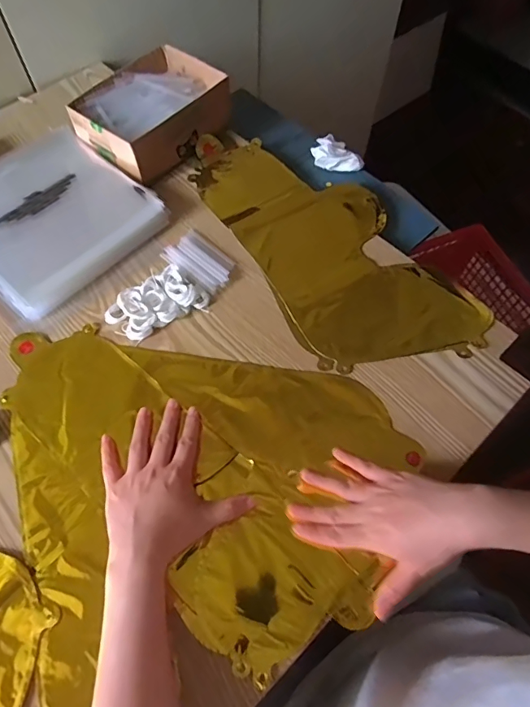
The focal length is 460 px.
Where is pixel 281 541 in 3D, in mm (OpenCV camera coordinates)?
(15, 172, 417)

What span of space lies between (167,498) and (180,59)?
24.28 inches

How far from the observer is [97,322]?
1.722ft

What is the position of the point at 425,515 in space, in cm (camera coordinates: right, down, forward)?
(13.1, 13.2, 37.4)

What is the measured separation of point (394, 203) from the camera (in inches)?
25.30

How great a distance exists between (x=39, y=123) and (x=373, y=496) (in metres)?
0.70

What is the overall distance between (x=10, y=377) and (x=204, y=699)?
361 mm

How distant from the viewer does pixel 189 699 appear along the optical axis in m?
0.36

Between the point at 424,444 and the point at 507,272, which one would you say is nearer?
the point at 424,444

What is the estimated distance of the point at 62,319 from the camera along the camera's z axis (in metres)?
0.53

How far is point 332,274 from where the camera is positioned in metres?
0.56

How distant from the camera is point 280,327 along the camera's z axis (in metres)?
0.53

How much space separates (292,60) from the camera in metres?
1.61

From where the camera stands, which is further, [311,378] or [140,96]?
[140,96]

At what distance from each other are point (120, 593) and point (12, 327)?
32.4 centimetres

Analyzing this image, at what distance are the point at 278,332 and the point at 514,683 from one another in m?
0.36

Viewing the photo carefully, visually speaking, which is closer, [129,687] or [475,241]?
[129,687]

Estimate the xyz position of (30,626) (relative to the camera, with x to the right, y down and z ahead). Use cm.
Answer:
(-19.8, 23.0, 38.1)

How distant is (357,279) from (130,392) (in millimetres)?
294

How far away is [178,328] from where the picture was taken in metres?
0.52

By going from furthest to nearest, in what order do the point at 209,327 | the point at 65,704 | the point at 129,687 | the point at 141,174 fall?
the point at 141,174 > the point at 209,327 > the point at 65,704 > the point at 129,687

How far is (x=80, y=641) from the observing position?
0.38 m

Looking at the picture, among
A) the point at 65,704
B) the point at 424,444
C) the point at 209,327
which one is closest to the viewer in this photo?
the point at 65,704
